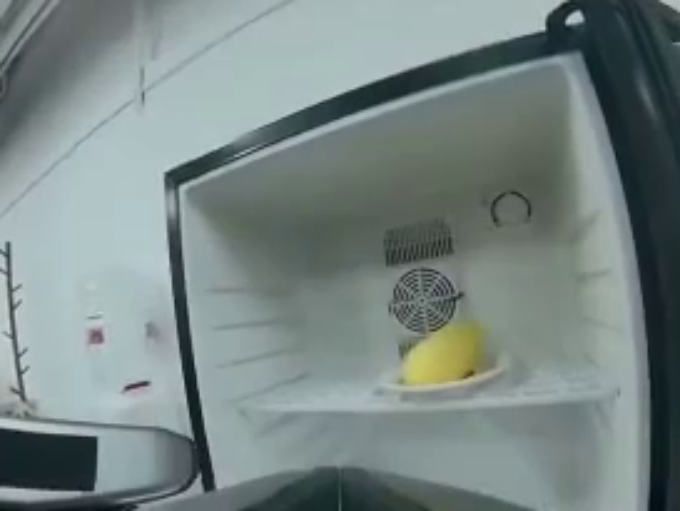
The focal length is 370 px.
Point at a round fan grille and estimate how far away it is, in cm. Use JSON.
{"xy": [422, 295], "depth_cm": 44.9}
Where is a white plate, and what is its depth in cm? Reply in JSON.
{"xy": [429, 392], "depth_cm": 29.4}
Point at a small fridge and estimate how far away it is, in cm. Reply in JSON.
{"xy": [606, 188], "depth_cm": 20.4}
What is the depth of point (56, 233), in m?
1.701
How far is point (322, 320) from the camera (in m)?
0.514
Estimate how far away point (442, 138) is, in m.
0.311
